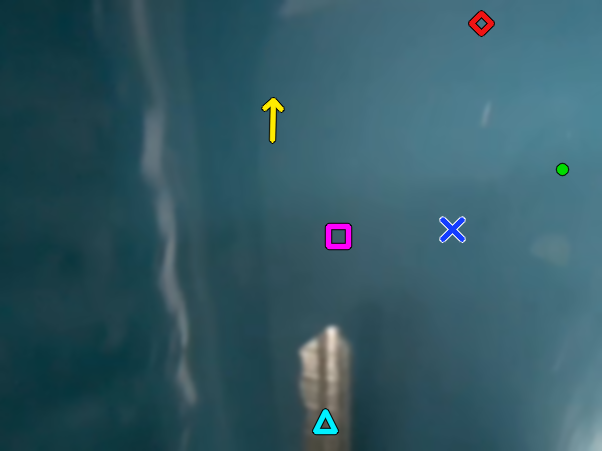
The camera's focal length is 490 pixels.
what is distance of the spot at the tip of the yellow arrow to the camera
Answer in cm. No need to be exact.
The picture puts the spot at the tip of the yellow arrow at a depth of 8 cm.
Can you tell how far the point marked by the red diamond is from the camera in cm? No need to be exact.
The estimated depth of the point marked by the red diamond from the camera is 7 cm.
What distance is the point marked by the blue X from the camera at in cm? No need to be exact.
The distance between the camera and the point marked by the blue X comes out to 7 cm.
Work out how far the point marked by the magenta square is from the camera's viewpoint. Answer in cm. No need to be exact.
From the lens, the point marked by the magenta square is about 8 cm away.
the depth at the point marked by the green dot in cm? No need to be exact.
The distance between the camera and the point marked by the green dot comes out to 7 cm.
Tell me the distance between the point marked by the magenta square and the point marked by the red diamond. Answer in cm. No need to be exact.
In the real scene, the point marked by the magenta square and the point marked by the red diamond are separated by 4 cm, point to point.
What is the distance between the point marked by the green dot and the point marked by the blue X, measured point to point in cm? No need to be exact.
Between the point marked by the green dot and the point marked by the blue X, the distance is 2 cm.
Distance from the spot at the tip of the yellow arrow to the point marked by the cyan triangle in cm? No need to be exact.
Measured point to point, the point marked by the cyan triangle and the spot at the tip of the yellow arrow are 5 cm apart.
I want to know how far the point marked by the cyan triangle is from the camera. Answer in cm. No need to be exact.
The point marked by the cyan triangle appears at a camera distance of 8 cm.
